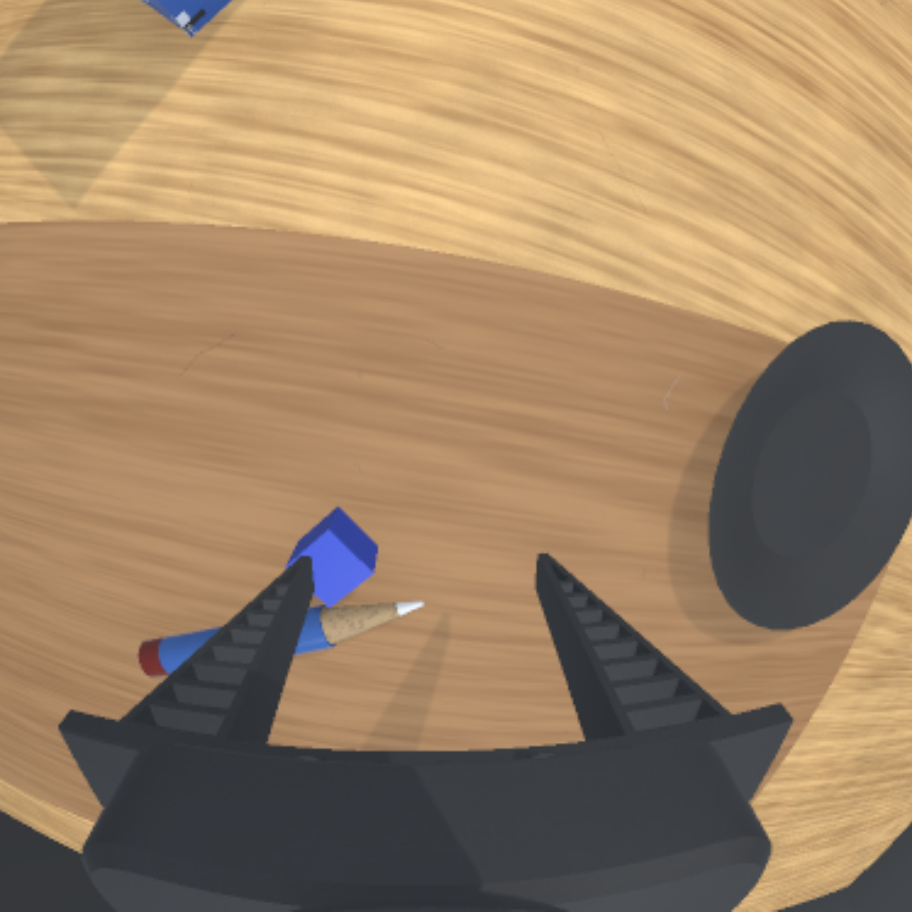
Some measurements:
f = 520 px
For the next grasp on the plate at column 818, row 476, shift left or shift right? right
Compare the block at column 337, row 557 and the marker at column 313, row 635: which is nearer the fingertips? the block
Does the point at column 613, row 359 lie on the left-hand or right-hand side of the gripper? right
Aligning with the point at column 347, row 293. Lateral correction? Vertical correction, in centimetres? left: 2.8 cm, up: 8.1 cm
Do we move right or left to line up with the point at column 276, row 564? left
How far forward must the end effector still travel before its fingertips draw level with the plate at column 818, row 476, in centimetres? 5.2 cm
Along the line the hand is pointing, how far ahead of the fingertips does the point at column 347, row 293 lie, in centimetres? 5.6 cm
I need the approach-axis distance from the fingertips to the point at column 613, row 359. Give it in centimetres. 5.6 cm
